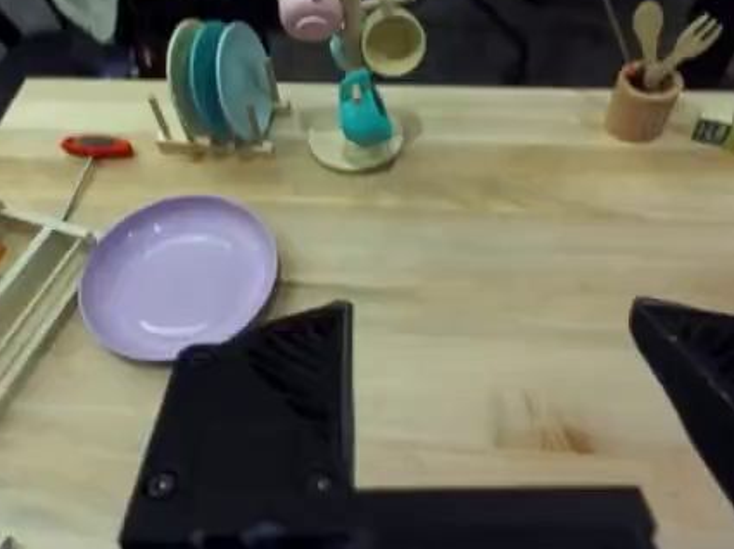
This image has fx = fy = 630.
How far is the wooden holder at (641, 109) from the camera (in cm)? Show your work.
Actual size: about 5.7 cm
Edge pixels: (614, 94), (671, 113)
Apparent size = sqrt((671 - 614)^2 + (113 - 94)^2) = 60 px
Distance = focal length * actual size / apparent size = 630 * 5.7 / 60 = 59.9 cm
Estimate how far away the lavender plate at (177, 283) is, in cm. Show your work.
Actual size: about 17.2 cm
Edge pixels: (82, 312), (273, 240)
Apparent size = sqrt((273 - 82)^2 + (312 - 240)^2) = 204 px
Distance = focal length * actual size / apparent size = 630 * 17.2 / 204 = 53.1 cm
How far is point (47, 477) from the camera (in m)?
0.472
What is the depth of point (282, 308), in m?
0.548
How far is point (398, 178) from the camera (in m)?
0.629
